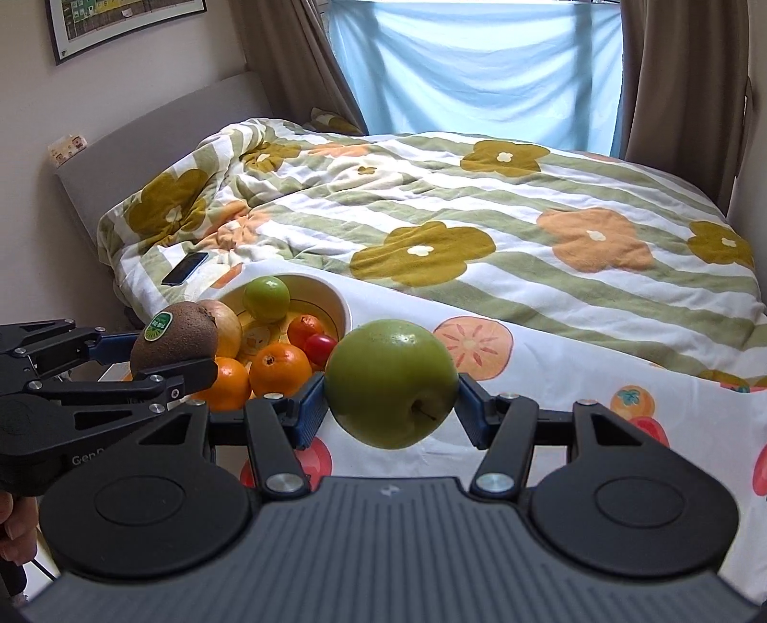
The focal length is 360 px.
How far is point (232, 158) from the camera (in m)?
1.045
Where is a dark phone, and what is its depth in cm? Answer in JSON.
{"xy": [177, 275], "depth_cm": 81.9}
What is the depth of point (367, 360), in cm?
11.7
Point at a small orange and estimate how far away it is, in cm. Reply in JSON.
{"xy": [281, 368], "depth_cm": 28.2}
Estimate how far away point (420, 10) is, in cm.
112.8
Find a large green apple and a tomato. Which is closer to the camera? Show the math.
Large green apple: pixel (389, 375), depth ≈ 11.4 cm
Tomato: pixel (318, 347), depth ≈ 31.3 cm
Comparison: 11.4 < 31.3
Closer to the camera: large green apple
